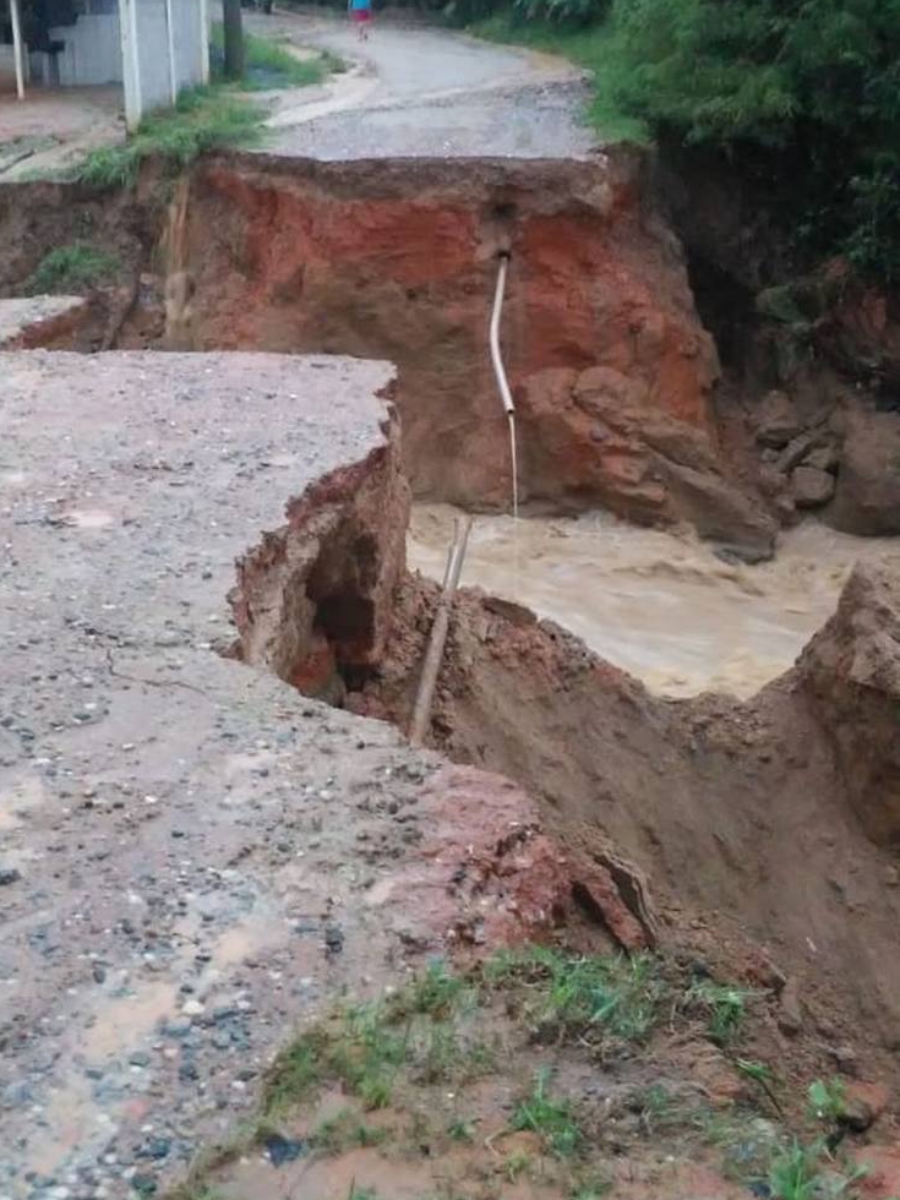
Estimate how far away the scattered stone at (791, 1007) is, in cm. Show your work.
Endpoints: (790, 978), (790, 1037)
Physical size ≈ 20.9 cm
Size in the image = 1037 − 978 = 59 px
Focal length ≈ 1660 px
Depth = focal length × physical size ÷ size in the image = 1660 × 20.9 ÷ 59 = 588.0 cm
